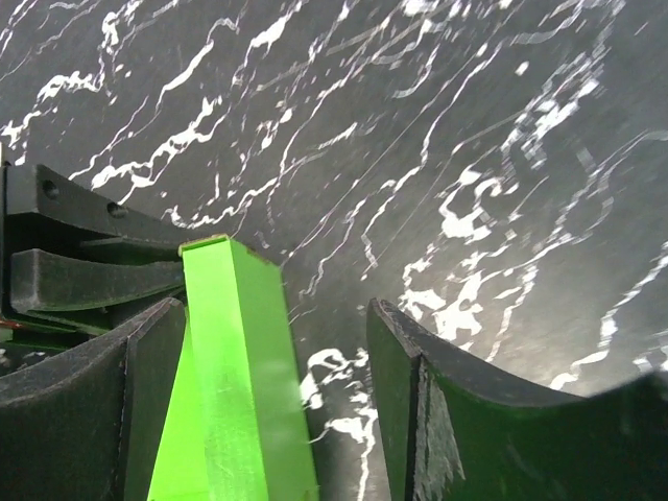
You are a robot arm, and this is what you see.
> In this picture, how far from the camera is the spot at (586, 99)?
The distance between the lens and the spot at (586, 99) is 0.265 m.
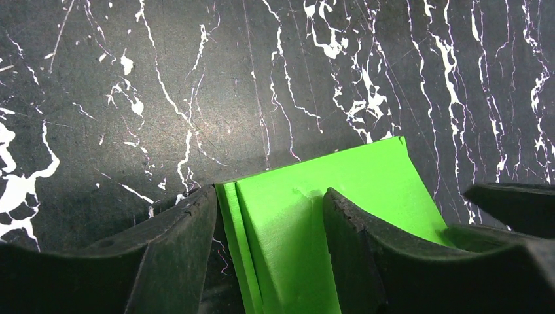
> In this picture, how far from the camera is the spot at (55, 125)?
The distance between the lens and the spot at (55, 125) is 0.129 m.
